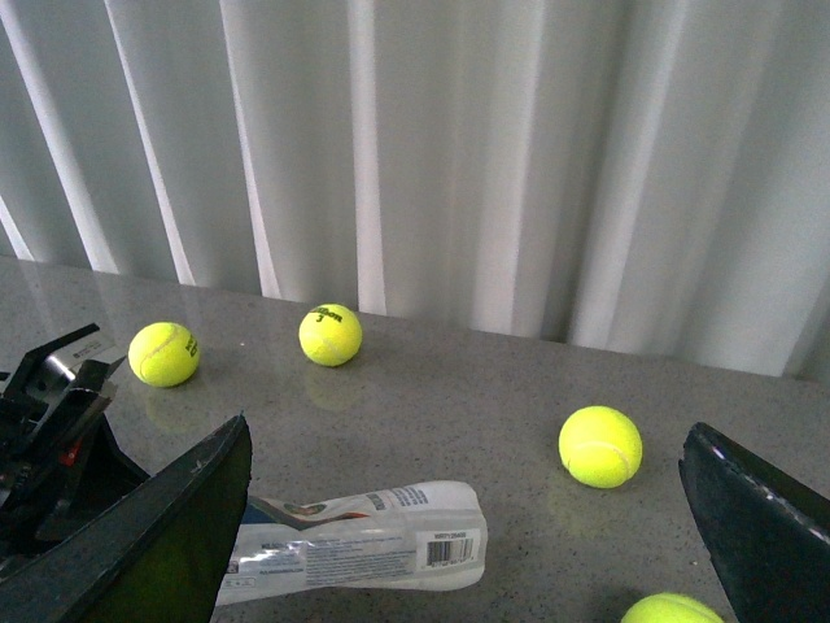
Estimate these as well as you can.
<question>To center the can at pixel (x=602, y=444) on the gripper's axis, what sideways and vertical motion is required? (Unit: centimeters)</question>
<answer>right: 14, down: 23</answer>
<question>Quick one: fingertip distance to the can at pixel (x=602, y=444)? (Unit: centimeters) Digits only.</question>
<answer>36</answer>
